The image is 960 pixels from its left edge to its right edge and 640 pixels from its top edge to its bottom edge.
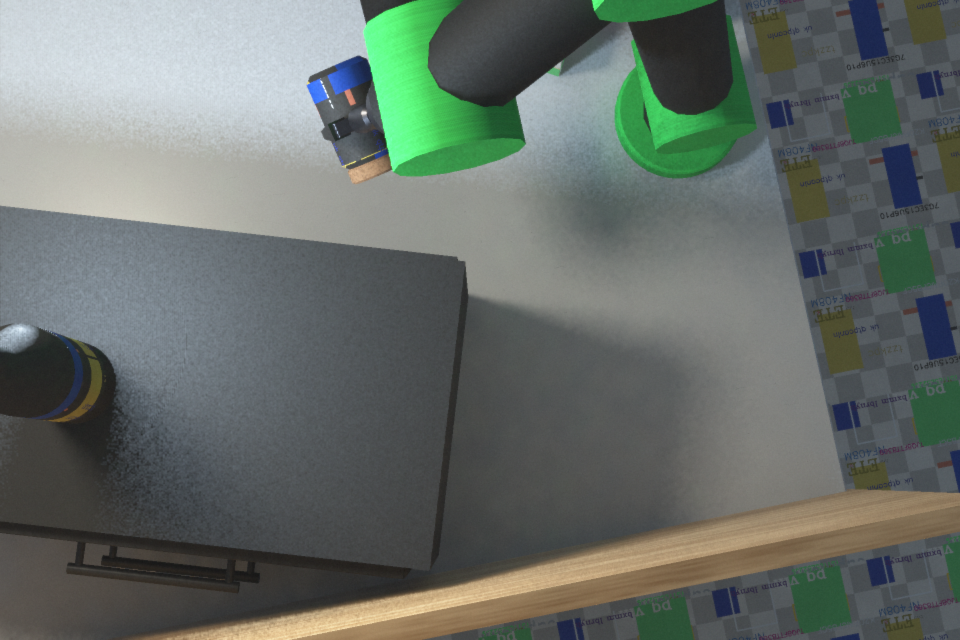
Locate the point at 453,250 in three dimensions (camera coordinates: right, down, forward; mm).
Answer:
(-30, -78, 1807)

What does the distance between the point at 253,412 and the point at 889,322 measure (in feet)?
4.514

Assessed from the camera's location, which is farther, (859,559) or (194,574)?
(859,559)

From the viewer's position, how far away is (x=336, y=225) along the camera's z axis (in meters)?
1.810

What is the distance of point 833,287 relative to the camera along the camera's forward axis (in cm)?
256.7

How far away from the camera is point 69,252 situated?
1.506 meters

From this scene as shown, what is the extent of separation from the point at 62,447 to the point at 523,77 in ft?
1.935

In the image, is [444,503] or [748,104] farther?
[444,503]

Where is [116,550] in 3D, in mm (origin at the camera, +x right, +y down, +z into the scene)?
(-383, 243, 1697)

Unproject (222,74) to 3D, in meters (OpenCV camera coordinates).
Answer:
(-0.292, -0.279, 1.827)

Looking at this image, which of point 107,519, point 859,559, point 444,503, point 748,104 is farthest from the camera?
point 859,559

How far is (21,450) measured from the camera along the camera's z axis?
4.884ft

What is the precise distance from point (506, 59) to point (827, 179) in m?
1.500

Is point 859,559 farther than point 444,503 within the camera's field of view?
Yes

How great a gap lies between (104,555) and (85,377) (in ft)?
1.238

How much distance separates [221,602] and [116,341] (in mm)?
402

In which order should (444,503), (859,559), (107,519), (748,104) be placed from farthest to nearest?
(859,559) > (444,503) > (748,104) > (107,519)

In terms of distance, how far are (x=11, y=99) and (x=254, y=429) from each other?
1.913 feet

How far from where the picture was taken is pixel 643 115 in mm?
1786

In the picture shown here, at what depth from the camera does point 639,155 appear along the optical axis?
1783 mm

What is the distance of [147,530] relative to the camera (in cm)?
148.1

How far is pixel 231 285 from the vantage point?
1.503m

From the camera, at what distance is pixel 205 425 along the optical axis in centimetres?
149.0
